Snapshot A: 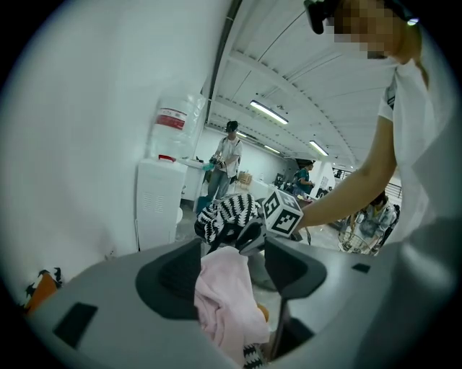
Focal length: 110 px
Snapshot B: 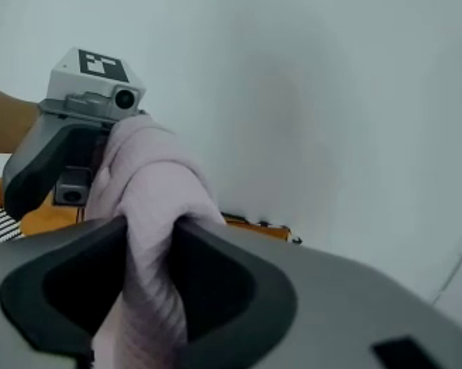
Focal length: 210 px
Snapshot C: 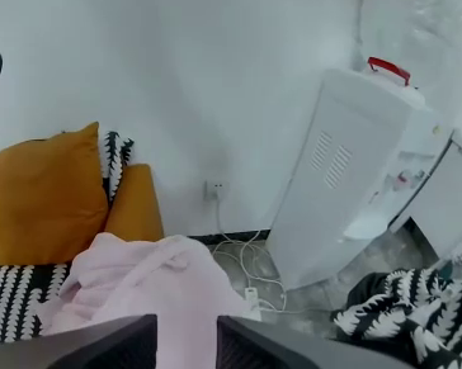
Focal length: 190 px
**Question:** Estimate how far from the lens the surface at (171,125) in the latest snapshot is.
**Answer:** 0.54 m.

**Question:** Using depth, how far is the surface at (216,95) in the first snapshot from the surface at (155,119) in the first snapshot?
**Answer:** 3.40 m.

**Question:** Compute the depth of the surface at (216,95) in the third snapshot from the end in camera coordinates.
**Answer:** 2.84 m.

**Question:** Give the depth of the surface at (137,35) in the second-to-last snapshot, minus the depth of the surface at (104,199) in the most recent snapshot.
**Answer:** 0.08 m.

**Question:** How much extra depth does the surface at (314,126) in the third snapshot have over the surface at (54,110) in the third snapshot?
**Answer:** 0.23 m.

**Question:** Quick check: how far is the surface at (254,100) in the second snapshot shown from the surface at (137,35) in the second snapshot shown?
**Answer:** 0.42 m.

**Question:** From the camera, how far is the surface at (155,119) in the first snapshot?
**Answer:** 0.52 m.

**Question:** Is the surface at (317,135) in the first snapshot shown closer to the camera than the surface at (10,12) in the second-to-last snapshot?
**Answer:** No.

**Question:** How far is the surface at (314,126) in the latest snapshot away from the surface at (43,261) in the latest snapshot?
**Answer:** 0.93 m.

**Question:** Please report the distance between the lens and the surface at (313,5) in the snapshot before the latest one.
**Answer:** 0.39 m.

